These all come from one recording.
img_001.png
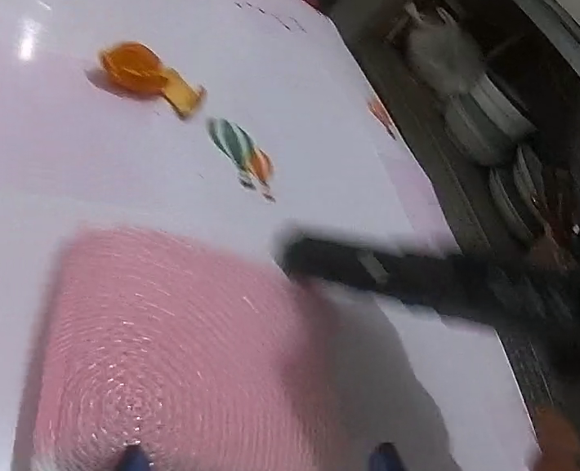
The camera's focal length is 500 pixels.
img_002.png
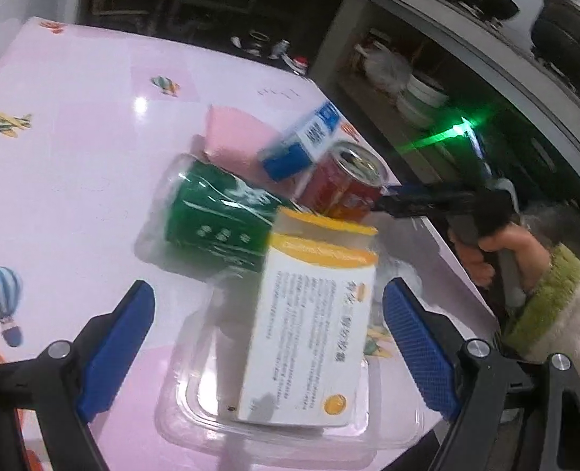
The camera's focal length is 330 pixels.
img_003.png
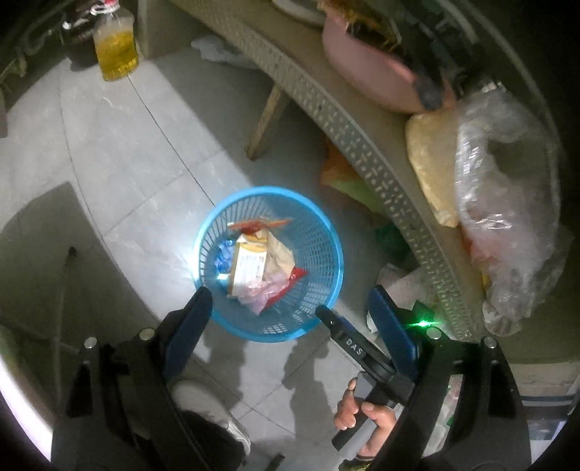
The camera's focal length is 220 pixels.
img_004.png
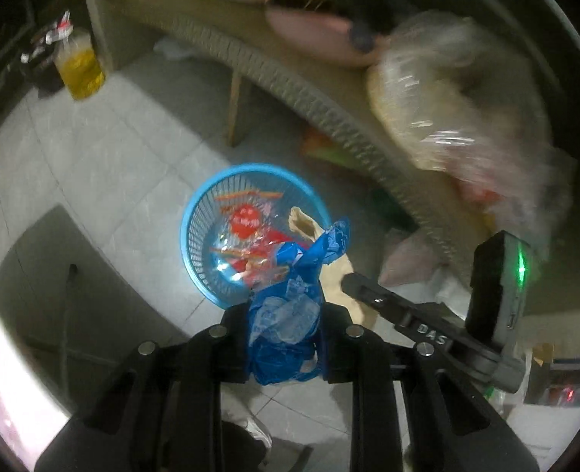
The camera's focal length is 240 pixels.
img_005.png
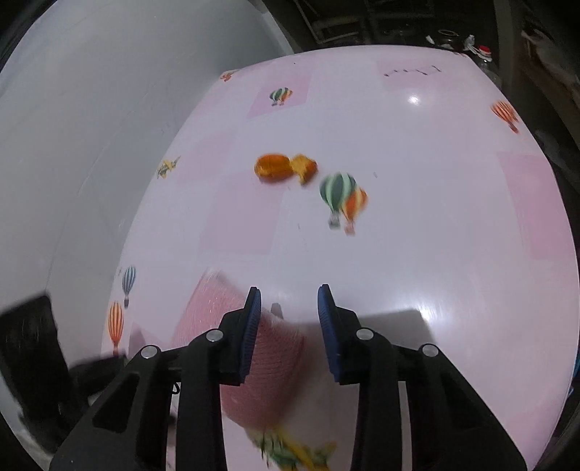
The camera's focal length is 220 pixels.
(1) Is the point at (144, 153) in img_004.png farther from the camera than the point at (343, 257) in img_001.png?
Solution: Yes
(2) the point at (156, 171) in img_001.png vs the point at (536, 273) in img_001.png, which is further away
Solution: point at (156, 171) in img_001.png
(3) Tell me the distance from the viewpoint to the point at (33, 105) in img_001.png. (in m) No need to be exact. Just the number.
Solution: 0.19
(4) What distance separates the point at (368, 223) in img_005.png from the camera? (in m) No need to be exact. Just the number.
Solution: 0.15
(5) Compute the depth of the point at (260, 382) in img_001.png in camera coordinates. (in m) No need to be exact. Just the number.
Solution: 0.16
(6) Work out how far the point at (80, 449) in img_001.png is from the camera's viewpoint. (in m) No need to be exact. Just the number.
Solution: 0.11
